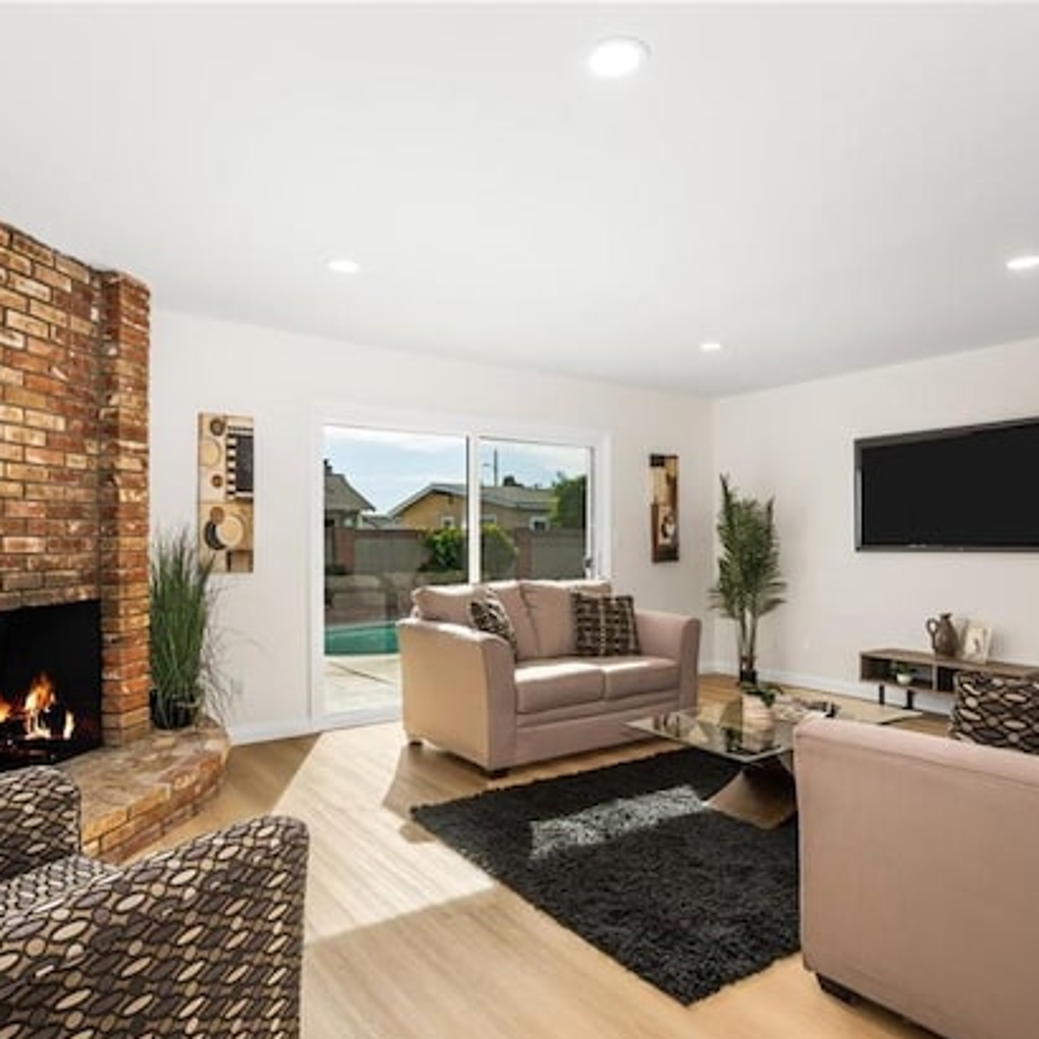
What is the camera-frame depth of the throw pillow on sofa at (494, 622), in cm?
410.9
